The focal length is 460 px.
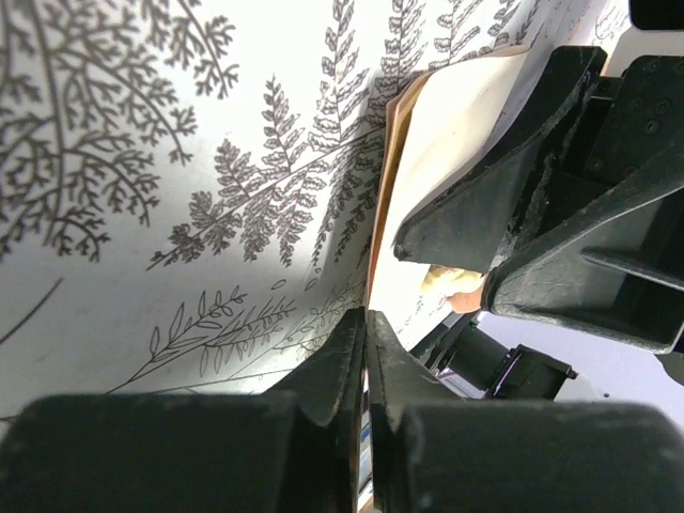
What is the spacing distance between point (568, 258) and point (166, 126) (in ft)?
0.38

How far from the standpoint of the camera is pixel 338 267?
0.13m

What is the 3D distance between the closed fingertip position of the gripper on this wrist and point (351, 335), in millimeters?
32

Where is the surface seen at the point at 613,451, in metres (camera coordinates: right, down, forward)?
(0.019, 0.013, 0.030)

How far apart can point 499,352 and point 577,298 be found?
1.395 ft

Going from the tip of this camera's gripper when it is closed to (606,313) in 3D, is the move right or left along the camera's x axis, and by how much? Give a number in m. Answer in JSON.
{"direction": "right", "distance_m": 0.085}

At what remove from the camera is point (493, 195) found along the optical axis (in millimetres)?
169

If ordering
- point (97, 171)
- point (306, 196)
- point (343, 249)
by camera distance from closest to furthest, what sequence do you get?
point (97, 171) → point (306, 196) → point (343, 249)

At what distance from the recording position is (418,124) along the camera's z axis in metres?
0.12

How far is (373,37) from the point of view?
0.275 feet

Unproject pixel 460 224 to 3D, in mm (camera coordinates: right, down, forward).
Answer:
(43, -11, 166)

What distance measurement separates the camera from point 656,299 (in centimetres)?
15.4

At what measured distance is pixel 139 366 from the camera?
8.4cm

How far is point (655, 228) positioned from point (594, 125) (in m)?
0.06

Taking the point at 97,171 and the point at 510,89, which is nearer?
the point at 97,171

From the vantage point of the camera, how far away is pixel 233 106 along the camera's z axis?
2.61 inches

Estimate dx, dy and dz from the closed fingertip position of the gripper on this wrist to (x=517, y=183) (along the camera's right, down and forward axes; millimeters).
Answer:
(61, -49, 26)

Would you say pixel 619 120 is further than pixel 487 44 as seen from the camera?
Yes

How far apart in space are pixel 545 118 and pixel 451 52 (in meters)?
0.08

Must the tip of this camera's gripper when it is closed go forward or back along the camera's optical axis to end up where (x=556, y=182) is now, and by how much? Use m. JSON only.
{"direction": "forward", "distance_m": 0.042}

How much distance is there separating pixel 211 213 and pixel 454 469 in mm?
58

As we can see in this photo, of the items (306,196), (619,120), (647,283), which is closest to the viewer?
(306,196)

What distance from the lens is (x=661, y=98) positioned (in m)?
0.17

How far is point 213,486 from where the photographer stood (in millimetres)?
30

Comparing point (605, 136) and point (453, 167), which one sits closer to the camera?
point (453, 167)

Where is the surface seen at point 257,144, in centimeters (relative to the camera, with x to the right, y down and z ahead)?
(-1.3, -1.8, 7.5)
